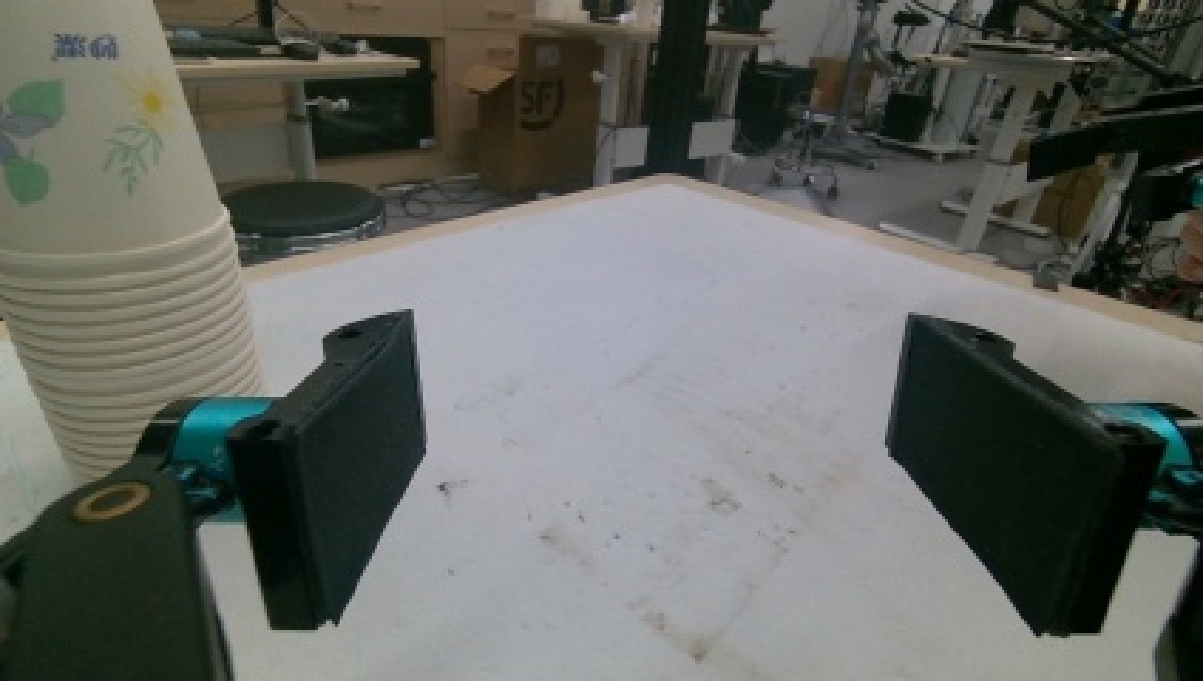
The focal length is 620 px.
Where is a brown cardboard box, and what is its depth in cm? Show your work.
Position in the image: (540, 97)
Endpoints: (530, 38), (530, 191)
Span in the image = 191 - 38 = 153 px
Actual span ≈ 61.8 cm
Depth = focal length * actual span / span in the image = 620 * 61.8 / 153 = 250.4 cm
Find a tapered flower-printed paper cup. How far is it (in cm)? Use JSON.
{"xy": [117, 248], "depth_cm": 18.9}
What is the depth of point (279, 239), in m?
1.09
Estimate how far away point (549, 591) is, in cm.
21.7
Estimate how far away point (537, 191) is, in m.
2.79
